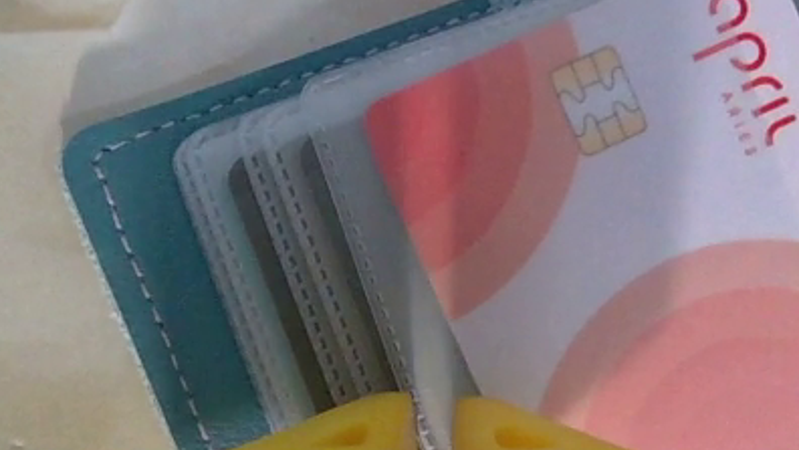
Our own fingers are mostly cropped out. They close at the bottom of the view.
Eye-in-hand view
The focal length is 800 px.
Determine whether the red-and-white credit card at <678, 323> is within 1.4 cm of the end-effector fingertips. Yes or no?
no
